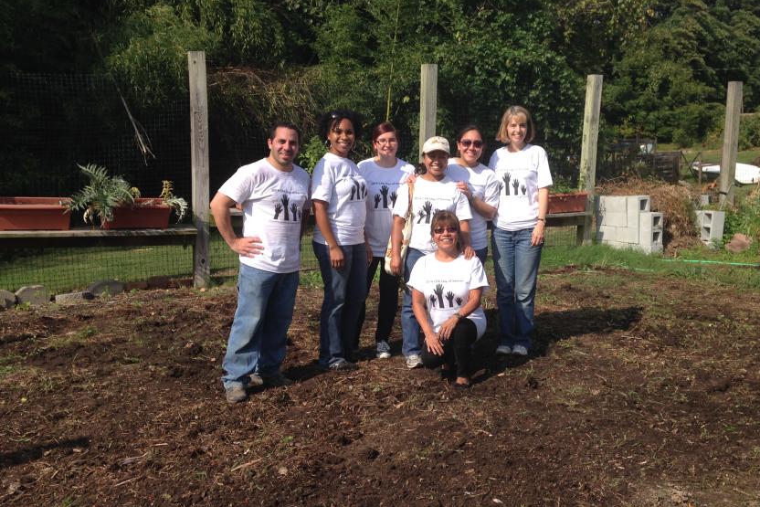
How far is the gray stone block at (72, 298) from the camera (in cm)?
748.6
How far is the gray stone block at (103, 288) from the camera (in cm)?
786.1
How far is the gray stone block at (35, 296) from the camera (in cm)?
749.2
